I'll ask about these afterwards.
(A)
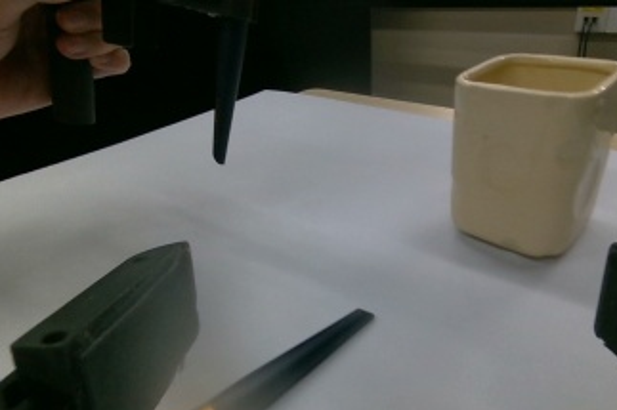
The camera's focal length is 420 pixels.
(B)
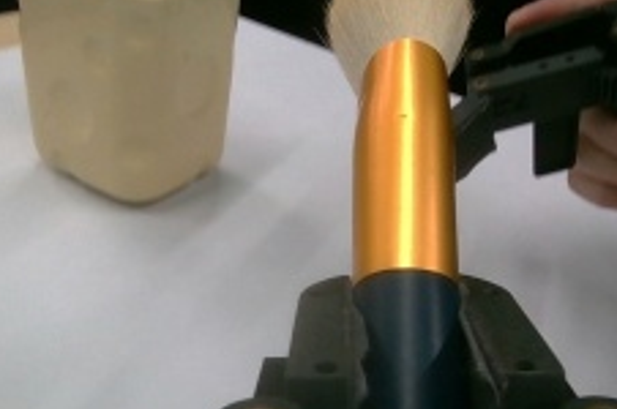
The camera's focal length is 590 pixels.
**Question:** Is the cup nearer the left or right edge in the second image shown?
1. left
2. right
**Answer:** 1.

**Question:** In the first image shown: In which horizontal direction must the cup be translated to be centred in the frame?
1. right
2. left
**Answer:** 2.

